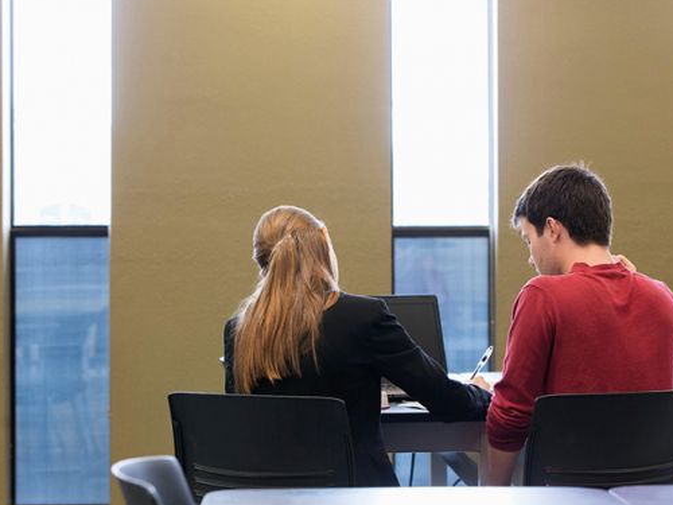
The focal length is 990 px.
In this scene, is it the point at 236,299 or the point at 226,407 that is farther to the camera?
the point at 236,299

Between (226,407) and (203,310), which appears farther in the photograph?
(203,310)

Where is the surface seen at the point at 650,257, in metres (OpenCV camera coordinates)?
(1.56, 0.03, 4.90)

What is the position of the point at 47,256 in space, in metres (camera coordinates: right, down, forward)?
(-1.43, 0.02, 4.88)

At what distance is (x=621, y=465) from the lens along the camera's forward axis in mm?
2151

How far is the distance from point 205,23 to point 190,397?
10.0ft

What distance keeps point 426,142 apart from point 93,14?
5.91ft

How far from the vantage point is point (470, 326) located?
198 inches

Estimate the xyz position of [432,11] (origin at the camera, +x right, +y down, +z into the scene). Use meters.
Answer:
(0.49, -1.24, 5.06)

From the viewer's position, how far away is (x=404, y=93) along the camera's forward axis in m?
5.03

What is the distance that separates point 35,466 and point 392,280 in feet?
6.54

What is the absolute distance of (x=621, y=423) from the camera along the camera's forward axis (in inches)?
83.3

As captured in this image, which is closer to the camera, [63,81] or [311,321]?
[311,321]

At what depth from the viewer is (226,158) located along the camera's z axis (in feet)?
15.7

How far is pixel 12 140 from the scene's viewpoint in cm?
491

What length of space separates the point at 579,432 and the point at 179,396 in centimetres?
86

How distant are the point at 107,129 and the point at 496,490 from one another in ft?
12.5

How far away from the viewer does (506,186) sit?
4.85 m

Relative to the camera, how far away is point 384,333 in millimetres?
2374

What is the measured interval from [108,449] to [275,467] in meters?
3.01

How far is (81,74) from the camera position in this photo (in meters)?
4.95
